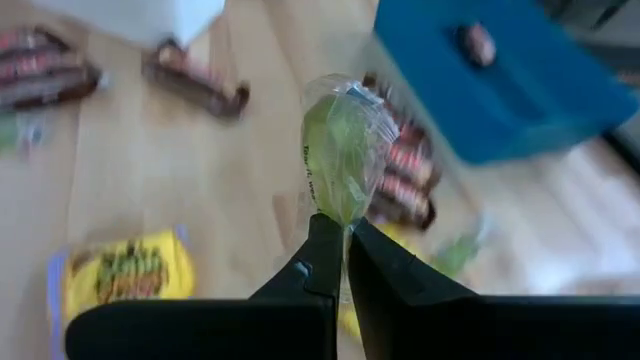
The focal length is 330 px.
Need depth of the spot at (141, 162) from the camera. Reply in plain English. 241 mm, roughly.
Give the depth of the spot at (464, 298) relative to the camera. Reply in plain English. Depth: 43 mm.
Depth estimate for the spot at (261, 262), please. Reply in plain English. Approximately 219 mm.
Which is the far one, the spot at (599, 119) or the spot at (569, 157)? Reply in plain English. The spot at (569, 157), by depth.
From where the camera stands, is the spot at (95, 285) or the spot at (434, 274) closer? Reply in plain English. Should be the spot at (434, 274).
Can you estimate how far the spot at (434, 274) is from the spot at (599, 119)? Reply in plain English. Estimated: 328 mm.
